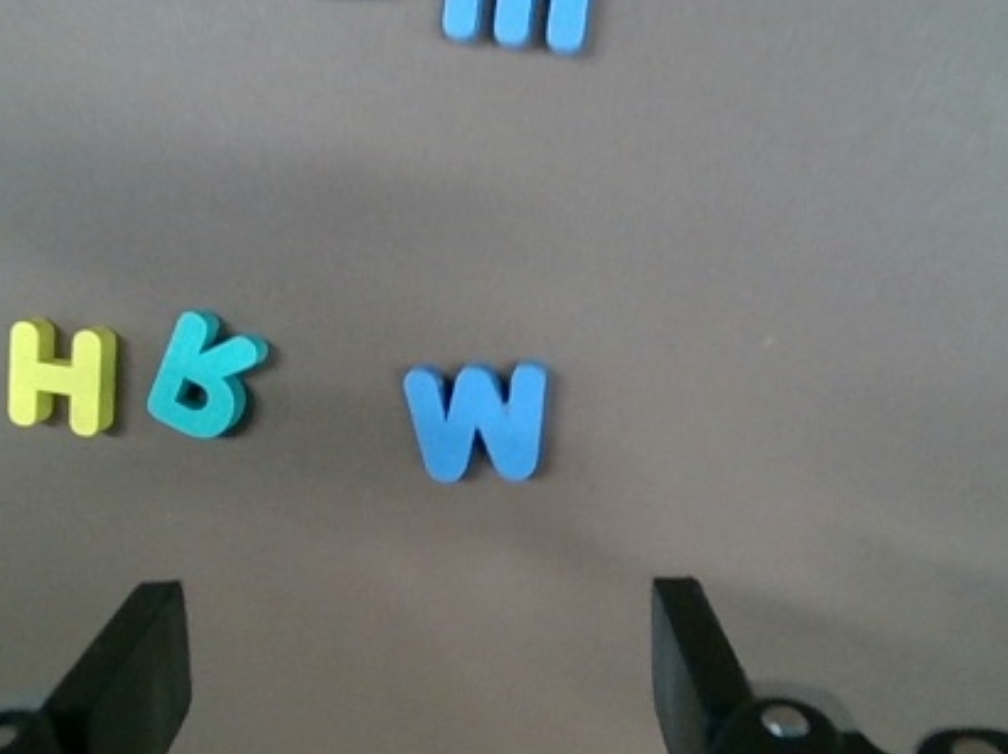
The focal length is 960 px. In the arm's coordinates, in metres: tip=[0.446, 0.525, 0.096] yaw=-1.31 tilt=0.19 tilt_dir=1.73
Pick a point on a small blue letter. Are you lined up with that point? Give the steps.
Small blue letter: pixel (480, 413)
Going straight down, the gripper lands at: (506, 448)
Offset right in the picture ≈ -0.007 m
Offset up in the picture ≈ 0.009 m
Picture right, in the arm's axes = (cos(yaw), sin(yaw)) = (cos(-1.31), sin(-1.31)) = (0.258, -0.966)
Picture up, in the arm's axes = (-sin(yaw), cos(yaw)) = (0.966, 0.258)
Move = offset right × picture right + offset up × picture up = -0.007 × (0.258, -0.966) + 0.009 × (0.966, 0.258) = (0.007, 0.009) m
Target = tip + move = (0.446, 0.525) + (0.007, 0.009) = (0.453, 0.534) m
Distance to move = √(0.007² + 0.009²) = 0.011 m
Lined up (within 0.02 m)? 0.011 < 0.02, so yes
